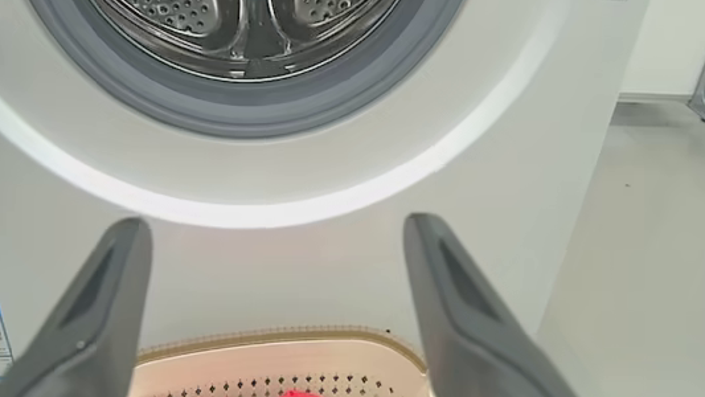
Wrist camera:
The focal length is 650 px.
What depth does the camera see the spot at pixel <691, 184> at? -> I'd say 109.5 cm.
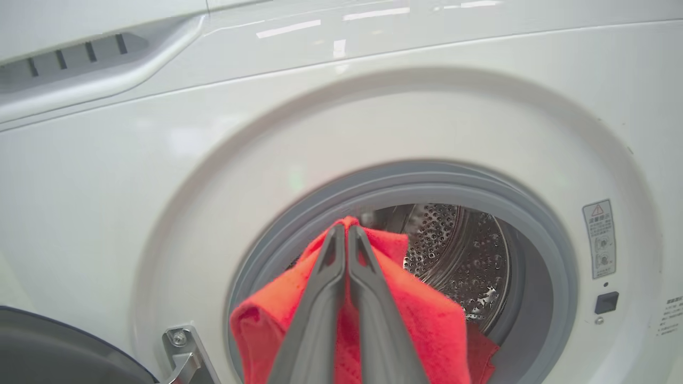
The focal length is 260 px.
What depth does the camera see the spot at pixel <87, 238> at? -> I'd say 15.8 cm.
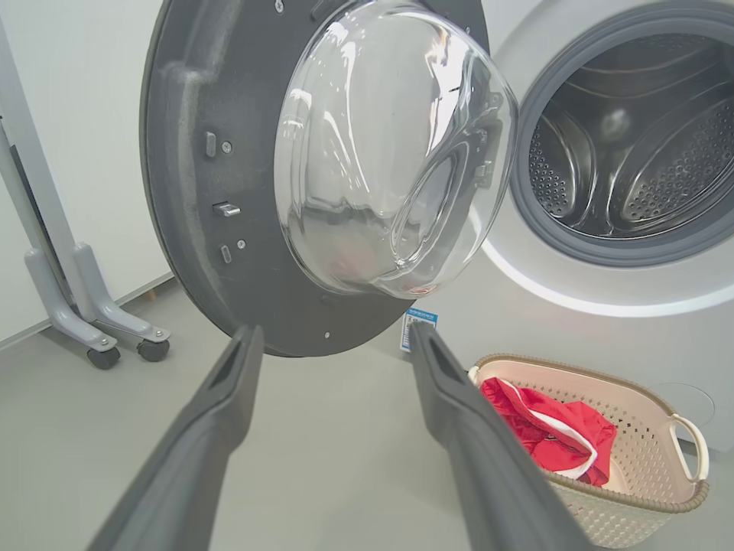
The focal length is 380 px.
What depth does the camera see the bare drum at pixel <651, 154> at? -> I'd say 74.8 cm.
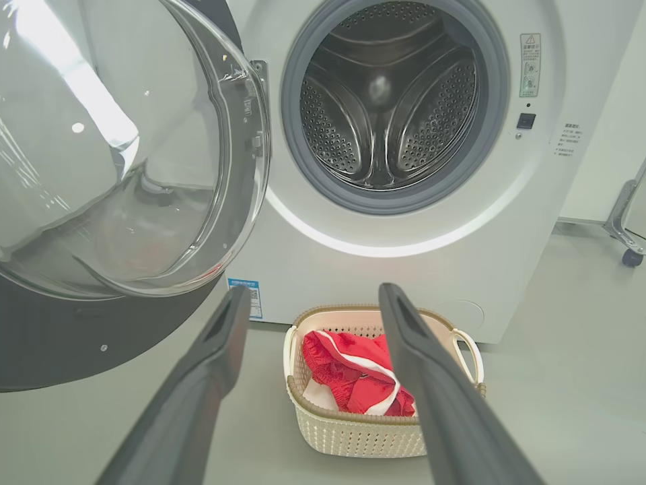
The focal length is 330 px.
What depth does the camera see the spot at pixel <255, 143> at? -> I'd say 36.4 cm.
